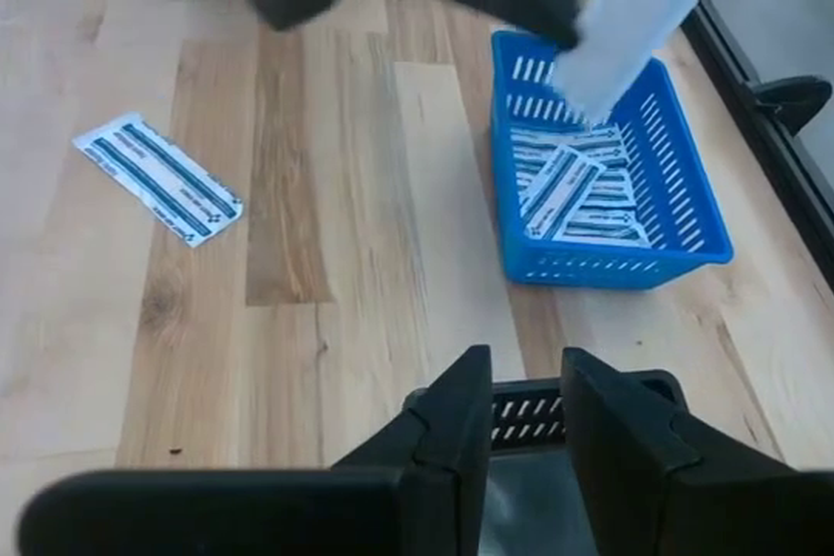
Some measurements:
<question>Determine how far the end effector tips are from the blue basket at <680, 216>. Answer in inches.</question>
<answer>8.1</answer>
